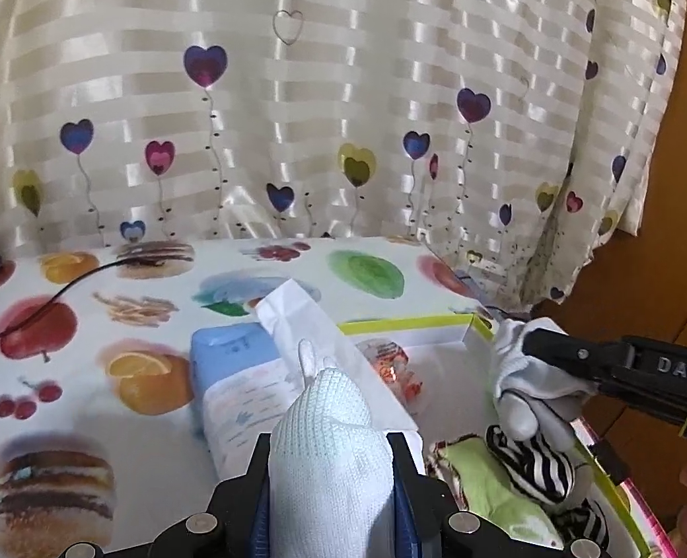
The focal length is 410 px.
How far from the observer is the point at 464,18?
56.6cm

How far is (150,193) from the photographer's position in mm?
510

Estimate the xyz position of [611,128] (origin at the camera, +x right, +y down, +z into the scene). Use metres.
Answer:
(0.572, -0.348, 0.700)

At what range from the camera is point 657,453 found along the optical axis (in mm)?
708

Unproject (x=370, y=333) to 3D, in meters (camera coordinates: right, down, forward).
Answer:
(0.023, 0.046, 0.345)

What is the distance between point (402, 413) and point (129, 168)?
483mm

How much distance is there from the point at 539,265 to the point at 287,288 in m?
0.877

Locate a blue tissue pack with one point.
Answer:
(250, 394)

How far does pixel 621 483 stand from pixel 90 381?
0.463 meters

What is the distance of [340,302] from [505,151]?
52.6 cm

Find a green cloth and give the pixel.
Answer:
(481, 473)

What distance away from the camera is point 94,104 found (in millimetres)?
413

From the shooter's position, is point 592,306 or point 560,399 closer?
point 560,399

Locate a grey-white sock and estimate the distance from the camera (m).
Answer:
(524, 394), 0.182 m

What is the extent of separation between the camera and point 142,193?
0.502 metres

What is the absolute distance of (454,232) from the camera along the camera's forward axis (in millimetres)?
819

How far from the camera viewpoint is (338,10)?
486 millimetres

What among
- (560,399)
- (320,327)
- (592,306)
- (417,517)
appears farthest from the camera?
(592,306)

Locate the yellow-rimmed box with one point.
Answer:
(409, 325)

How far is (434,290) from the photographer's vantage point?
0.471 m

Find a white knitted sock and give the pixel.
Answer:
(329, 487)

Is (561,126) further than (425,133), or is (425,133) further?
(561,126)
